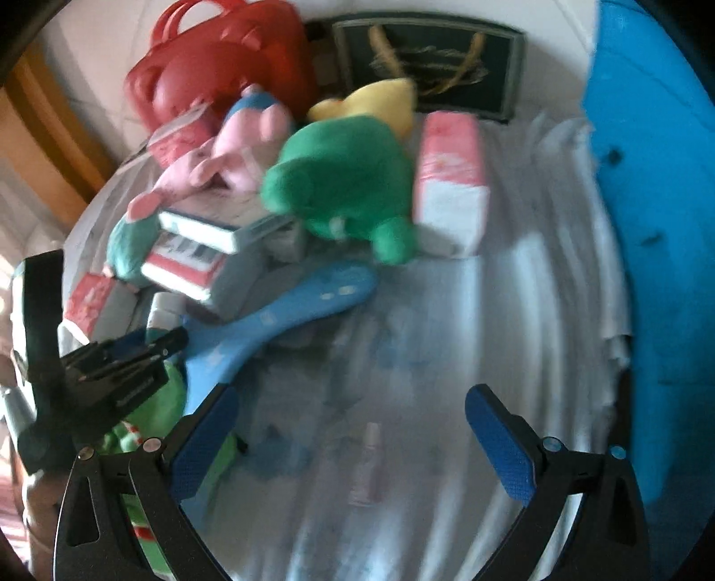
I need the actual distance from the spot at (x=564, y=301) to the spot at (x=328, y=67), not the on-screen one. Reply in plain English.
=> Estimated: 46.6 centimeters.
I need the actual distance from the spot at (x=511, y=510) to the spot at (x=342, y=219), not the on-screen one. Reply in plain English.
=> Estimated: 25.7 centimeters.
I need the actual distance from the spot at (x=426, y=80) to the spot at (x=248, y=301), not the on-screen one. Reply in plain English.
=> Estimated: 38.3 centimeters.
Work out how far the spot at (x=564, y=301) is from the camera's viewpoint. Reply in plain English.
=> Somewhere near 18.3 centimeters.
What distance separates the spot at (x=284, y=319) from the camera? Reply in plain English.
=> The depth is 20.2 centimeters.
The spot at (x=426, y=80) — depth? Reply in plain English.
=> 29.1 centimeters, roughly.
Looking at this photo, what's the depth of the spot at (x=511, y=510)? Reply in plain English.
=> Close to 13.2 centimeters.
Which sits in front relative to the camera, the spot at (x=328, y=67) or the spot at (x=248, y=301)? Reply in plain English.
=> The spot at (x=248, y=301), it seems.
